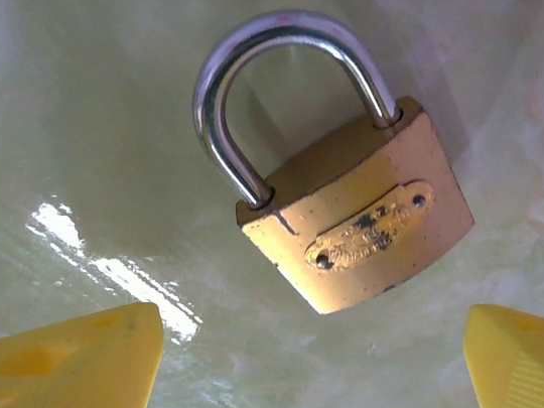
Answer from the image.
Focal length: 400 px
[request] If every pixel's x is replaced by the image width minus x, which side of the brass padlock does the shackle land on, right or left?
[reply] Right
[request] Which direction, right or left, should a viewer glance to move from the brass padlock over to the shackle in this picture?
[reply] Left
